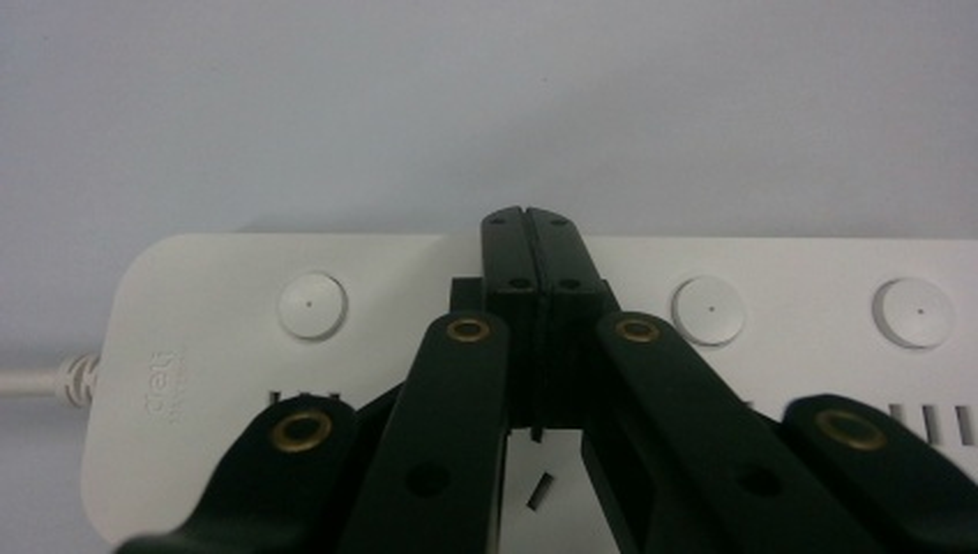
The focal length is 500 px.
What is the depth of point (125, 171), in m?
0.154
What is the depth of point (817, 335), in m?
0.105
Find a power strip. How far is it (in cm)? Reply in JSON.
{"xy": [259, 317], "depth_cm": 10.9}
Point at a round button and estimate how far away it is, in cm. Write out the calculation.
Pixel: (706, 305)
Edge pixels: (672, 311), (743, 311)
Size in pixels = 743 - 672 = 71 px
Real size ≈ 1.5 cm
Distance from the camera = focal length · real size / size in pixels = 500 · 1.5 / 71 = 10.6 cm
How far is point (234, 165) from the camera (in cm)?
15.3
